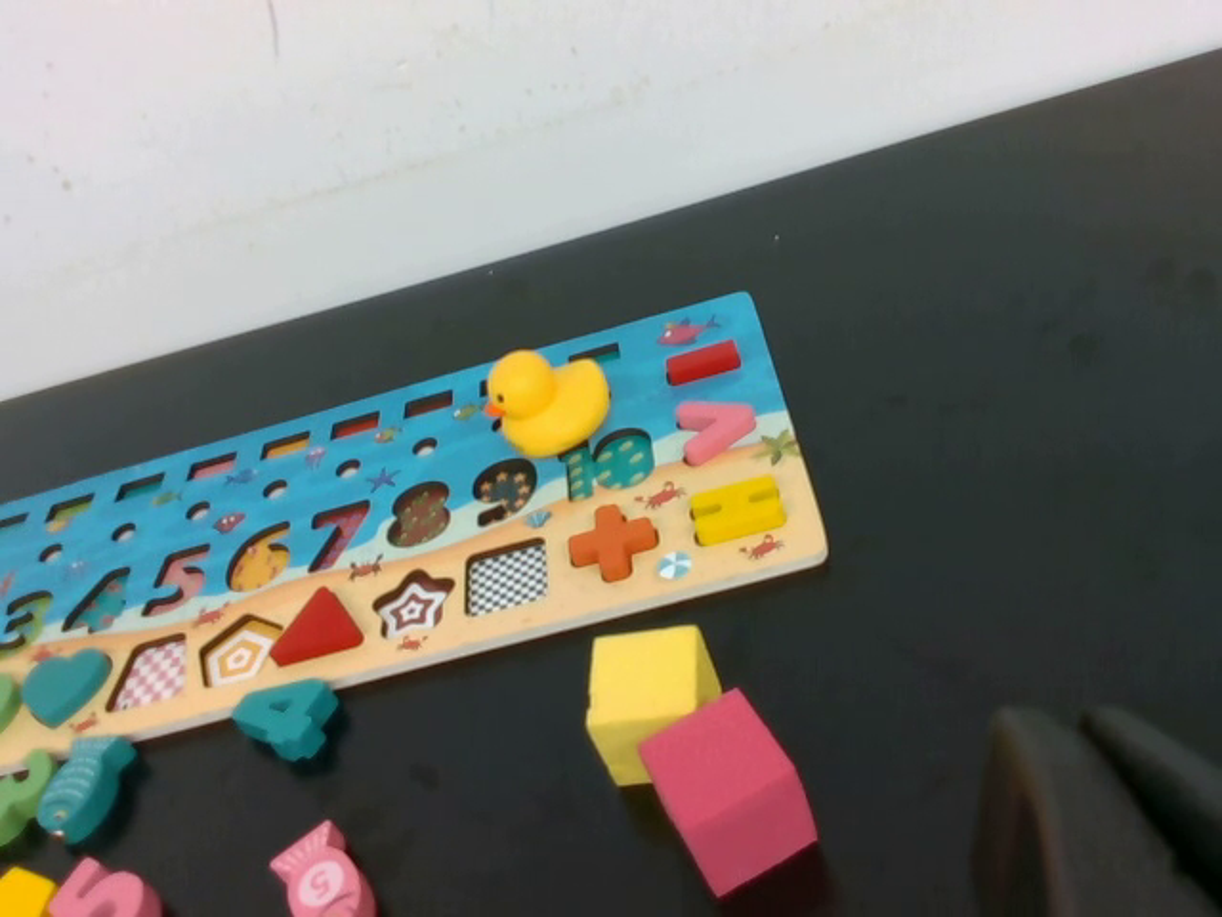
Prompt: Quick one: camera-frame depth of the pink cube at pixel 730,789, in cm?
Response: 29.0

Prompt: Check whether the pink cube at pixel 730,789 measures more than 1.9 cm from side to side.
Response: Yes.

